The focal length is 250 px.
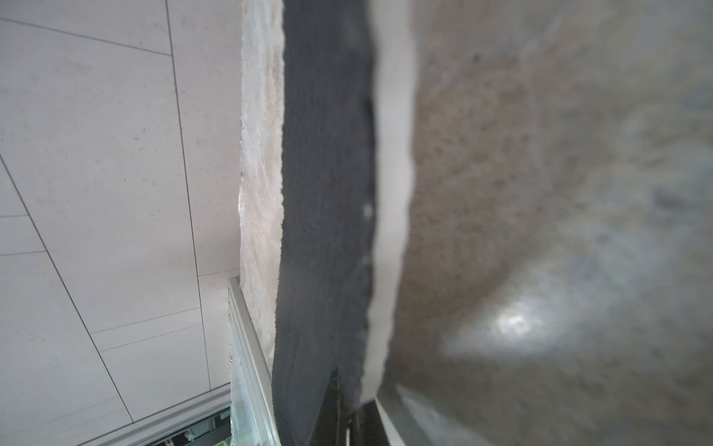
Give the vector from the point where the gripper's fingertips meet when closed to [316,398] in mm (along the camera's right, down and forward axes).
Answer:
(-14, 21, 23)

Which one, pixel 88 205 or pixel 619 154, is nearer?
pixel 619 154

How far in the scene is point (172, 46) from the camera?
224 millimetres

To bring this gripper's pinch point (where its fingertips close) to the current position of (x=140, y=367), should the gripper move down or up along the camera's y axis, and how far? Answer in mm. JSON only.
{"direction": "down", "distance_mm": 149}

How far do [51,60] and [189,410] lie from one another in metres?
0.557

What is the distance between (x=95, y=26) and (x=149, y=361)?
42.3cm

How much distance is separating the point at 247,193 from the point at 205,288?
8.79 inches

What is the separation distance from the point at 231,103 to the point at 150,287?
25.3 centimetres

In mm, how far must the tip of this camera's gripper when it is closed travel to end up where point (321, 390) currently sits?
24

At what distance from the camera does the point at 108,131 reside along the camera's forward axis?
234 millimetres

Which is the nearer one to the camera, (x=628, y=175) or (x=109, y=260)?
(x=628, y=175)

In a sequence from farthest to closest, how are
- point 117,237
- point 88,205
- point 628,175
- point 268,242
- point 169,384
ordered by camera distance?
1. point 169,384
2. point 117,237
3. point 88,205
4. point 268,242
5. point 628,175

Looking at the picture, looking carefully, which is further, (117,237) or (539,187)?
(117,237)

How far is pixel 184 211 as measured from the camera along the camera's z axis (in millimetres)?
307

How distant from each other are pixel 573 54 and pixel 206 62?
0.293 meters

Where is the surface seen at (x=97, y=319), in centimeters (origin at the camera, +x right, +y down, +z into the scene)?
(-32.5, 10.0, 32.6)

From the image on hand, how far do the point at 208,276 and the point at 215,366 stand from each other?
23.0cm

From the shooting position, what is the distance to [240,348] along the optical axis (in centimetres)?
34.1

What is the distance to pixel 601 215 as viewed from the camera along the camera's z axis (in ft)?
0.132

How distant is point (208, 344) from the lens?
455 millimetres

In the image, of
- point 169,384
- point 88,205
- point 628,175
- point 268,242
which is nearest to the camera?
point 628,175

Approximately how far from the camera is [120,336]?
14.01 inches

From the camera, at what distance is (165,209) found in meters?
0.294

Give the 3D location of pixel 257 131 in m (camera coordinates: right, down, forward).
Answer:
(-0.065, -0.072, 0.184)

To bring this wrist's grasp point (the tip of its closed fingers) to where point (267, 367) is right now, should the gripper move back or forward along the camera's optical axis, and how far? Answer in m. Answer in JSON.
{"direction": "forward", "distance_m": 0.180}

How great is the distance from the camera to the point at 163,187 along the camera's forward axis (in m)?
0.281

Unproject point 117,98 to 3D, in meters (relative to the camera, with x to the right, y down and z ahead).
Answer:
(-0.205, -0.116, 0.224)
